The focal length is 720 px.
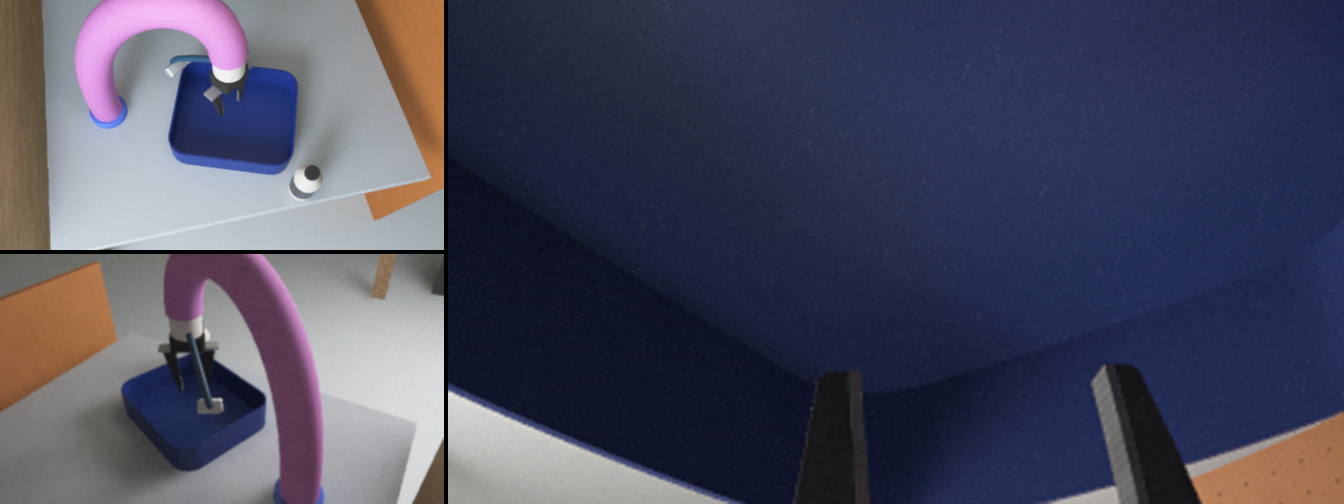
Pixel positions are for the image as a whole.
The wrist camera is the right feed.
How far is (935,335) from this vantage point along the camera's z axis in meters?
0.280

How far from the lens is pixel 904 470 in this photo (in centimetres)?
29.7

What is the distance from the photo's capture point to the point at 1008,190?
0.691ft

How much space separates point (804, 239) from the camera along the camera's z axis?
22.2 cm

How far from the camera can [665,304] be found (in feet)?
0.786

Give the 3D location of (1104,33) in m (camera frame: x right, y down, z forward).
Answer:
(0.051, -0.052, 0.165)

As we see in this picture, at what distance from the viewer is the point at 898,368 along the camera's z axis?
0.300 meters

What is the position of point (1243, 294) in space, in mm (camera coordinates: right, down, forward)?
(136, 16, 261)

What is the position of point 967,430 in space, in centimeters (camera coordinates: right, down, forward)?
(3.1, 7.4, 29.4)

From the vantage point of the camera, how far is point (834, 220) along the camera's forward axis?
0.706ft

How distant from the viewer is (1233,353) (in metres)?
0.253

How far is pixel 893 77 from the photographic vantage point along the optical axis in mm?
172
